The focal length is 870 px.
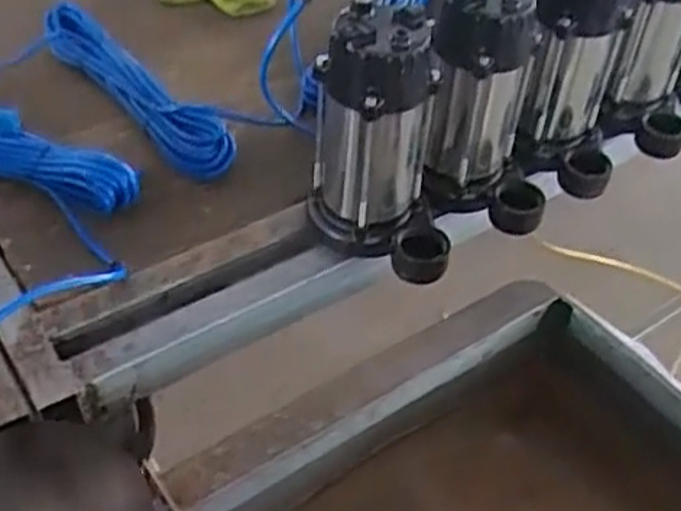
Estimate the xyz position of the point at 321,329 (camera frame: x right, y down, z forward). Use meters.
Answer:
(-0.036, 0.142, 1.671)

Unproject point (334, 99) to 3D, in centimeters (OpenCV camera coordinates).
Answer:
(-0.5, -14.5, 81.1)

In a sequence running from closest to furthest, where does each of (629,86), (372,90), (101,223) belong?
(372,90)
(101,223)
(629,86)

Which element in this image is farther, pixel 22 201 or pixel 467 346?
pixel 22 201

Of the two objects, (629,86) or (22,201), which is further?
(629,86)

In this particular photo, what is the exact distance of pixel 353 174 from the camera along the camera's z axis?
33.08 inches

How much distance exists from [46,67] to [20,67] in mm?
41

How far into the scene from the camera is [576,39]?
0.905 metres

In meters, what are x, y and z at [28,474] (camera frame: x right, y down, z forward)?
(-0.269, 0.188, 0.756)

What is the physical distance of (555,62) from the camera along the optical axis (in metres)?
0.935

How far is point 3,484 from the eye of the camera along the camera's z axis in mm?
752

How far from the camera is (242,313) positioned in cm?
83.6

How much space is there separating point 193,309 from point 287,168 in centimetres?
22.1

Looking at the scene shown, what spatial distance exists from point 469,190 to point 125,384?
1.340ft

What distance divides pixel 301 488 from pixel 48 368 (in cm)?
24.9

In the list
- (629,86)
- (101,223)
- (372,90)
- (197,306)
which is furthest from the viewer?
(629,86)

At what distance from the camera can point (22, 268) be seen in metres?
0.874

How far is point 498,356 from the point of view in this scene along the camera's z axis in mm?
863

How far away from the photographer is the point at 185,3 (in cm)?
128.8

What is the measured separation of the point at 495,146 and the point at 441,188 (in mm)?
74

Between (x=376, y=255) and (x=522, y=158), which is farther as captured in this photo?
(x=522, y=158)

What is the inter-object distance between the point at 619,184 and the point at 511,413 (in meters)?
1.854

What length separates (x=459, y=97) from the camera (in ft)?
2.927
